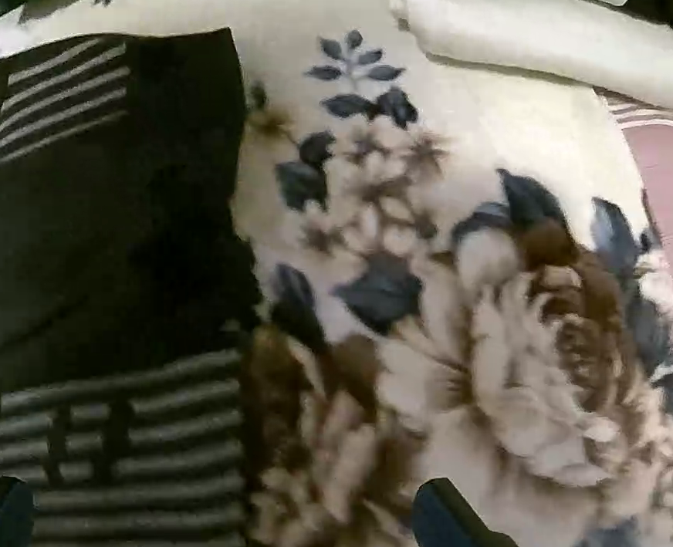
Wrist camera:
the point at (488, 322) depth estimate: 27 cm
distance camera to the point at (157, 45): 30 cm
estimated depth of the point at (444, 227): 28 cm
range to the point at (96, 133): 29 cm
